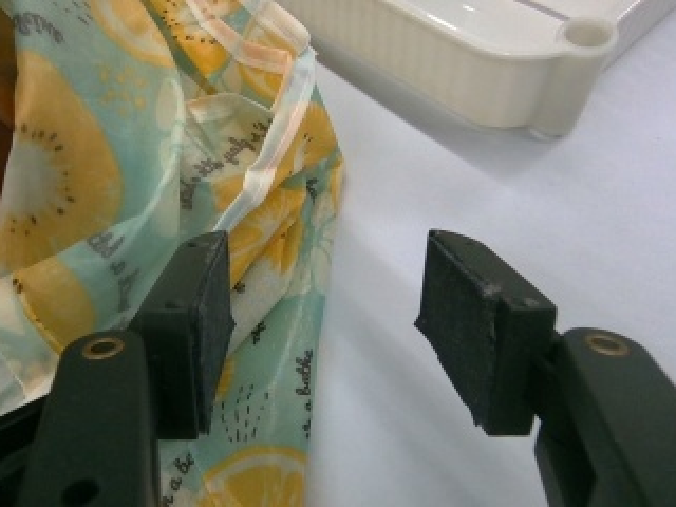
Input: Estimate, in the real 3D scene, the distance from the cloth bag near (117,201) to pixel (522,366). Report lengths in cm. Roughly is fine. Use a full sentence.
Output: A straight line from the cloth bag near (117,201) to pixel (522,366) would be 9 cm long.
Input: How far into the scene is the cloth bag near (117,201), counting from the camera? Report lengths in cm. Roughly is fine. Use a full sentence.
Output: Measured from the camera, the cloth bag near (117,201) is 10 cm away.
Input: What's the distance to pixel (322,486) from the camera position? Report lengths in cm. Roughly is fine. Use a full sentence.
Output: Pixel (322,486) is at a depth of 13 cm.
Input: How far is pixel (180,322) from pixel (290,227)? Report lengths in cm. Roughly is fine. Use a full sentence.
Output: A string stretched from pixel (180,322) to pixel (290,227) would measure 8 cm.
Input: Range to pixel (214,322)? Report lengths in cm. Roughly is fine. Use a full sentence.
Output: In camera coordinates, pixel (214,322) has a depth of 8 cm.
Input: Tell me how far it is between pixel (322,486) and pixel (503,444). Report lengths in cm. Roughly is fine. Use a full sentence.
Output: The distance from pixel (322,486) to pixel (503,444) is 5 cm.
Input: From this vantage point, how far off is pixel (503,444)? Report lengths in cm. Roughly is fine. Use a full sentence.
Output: Pixel (503,444) has a depth from the camera of 13 cm.
